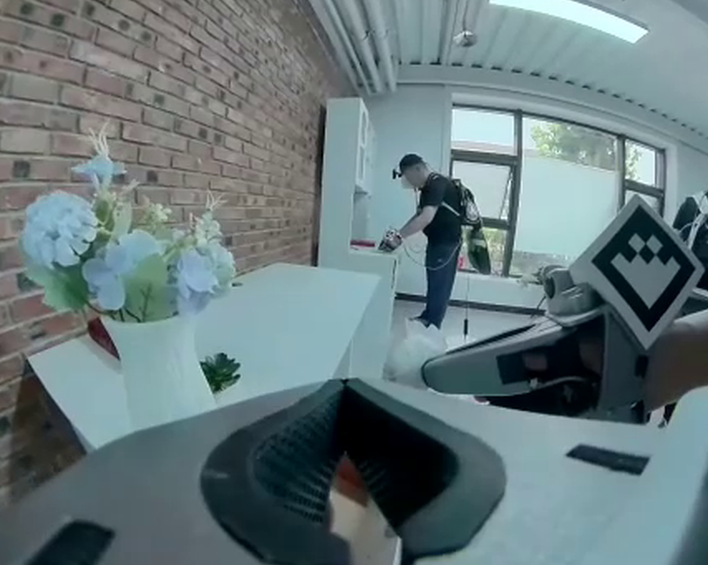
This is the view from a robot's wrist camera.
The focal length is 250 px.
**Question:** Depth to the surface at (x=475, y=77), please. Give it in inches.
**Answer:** It's 89.0 inches away.

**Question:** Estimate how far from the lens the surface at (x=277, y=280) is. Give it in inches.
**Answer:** I'd estimate 43.2 inches.

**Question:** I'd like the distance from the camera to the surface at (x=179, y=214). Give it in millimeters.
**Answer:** 712 millimeters or so.

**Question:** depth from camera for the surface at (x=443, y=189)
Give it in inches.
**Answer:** Approximately 70.6 inches.

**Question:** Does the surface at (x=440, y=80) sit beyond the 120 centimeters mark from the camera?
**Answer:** yes

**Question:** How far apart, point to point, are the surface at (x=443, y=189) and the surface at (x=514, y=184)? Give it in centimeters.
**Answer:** Just about 183.5 centimeters.

